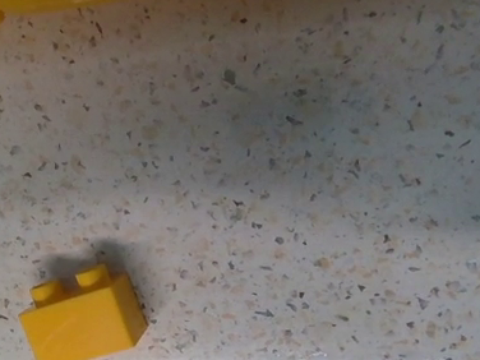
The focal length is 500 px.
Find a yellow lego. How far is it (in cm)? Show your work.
Position in the image: (90, 321)
Edges: (27, 335), (137, 298)
Size in pixels = √((137 − 27)² + (335 − 298)²) = 116 px
Actual size ≈ 3.4 cm
Depth = focal length × actual size ÷ size in pixels = 500 × 3.4 ÷ 116 = 14.7 cm
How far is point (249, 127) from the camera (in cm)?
13.9
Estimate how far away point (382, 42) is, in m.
0.13
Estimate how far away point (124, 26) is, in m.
0.14
